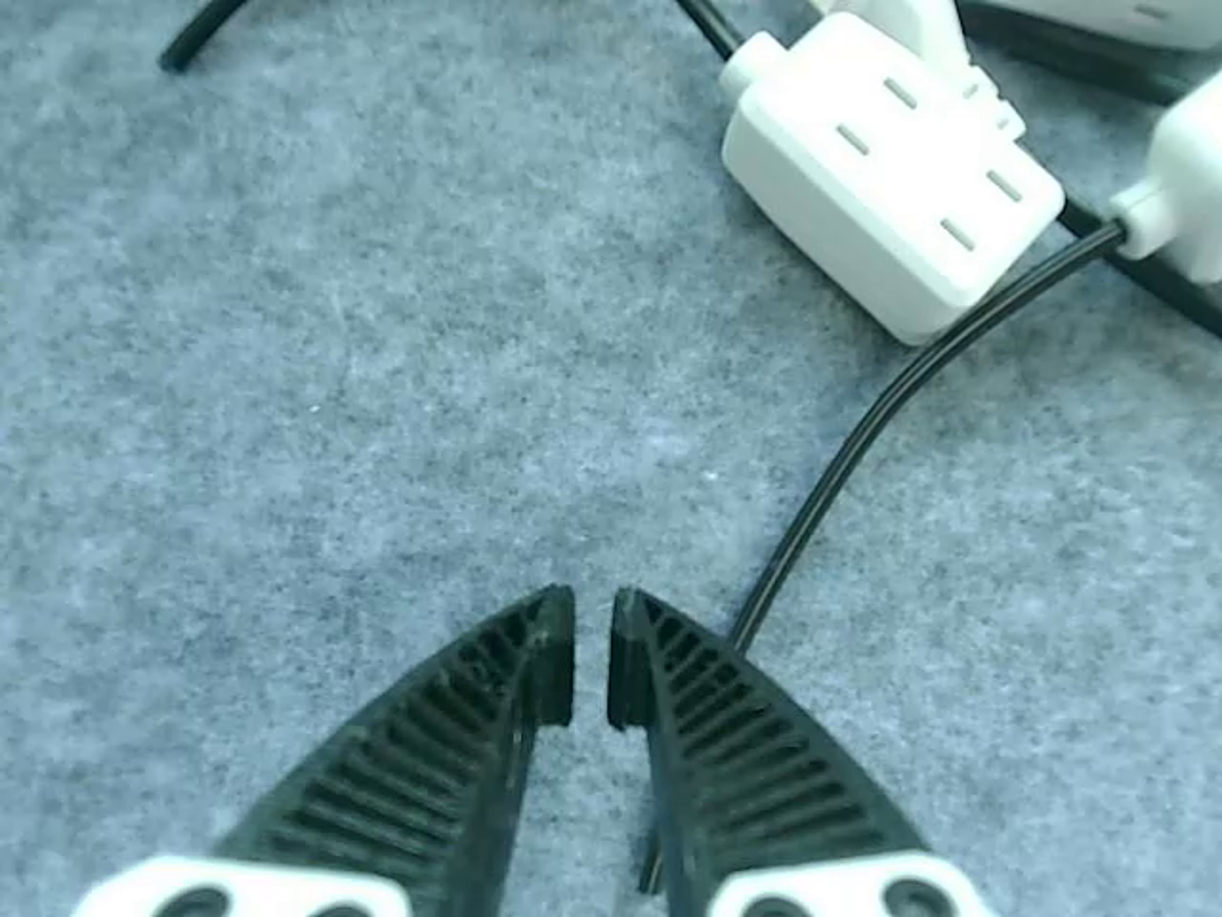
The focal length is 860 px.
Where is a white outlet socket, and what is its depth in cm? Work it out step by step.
Position in the image: (886, 165)
Edges: (745, 44), (1000, 280)
Size in pixels = √((1000 - 745)² + (280 - 44)²) = 347 px
True size ≈ 5.6 cm
Distance = focal length × true size / size in pixels = 860 × 5.6 / 347 = 13.9 cm
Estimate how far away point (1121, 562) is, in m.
0.14
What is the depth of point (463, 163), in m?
0.15
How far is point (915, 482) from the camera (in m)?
0.15
